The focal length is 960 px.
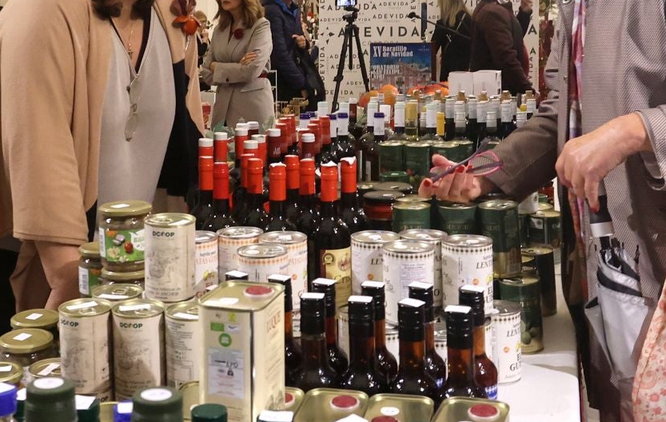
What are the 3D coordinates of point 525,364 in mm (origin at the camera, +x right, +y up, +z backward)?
(392, -313, -2000)

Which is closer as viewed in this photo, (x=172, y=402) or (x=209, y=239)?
(x=172, y=402)

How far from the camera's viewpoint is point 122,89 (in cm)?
240

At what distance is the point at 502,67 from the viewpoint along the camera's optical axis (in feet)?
20.2

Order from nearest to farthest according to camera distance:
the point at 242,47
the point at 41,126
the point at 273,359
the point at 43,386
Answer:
the point at 43,386 → the point at 273,359 → the point at 41,126 → the point at 242,47

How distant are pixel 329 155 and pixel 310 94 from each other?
5215mm

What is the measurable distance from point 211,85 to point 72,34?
4.46 metres

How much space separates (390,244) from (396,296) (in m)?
0.09

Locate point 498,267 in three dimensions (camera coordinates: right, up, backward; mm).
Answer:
(343, -116, -2029)

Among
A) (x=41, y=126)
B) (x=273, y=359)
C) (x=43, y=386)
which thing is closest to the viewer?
(x=43, y=386)

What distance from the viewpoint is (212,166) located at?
199cm

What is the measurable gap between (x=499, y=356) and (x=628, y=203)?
0.37 meters

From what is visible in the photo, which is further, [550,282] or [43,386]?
[550,282]

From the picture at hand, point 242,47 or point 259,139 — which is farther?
point 242,47

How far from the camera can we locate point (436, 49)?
651 centimetres

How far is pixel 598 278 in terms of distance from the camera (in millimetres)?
1897

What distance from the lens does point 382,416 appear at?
1261 millimetres

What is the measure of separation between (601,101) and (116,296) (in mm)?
986

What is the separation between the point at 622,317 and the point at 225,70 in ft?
15.1

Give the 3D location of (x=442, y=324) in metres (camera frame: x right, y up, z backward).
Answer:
(0.19, -0.19, -1.67)

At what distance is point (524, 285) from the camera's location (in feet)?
6.64

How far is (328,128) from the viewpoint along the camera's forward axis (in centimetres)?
265

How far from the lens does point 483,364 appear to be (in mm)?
1571
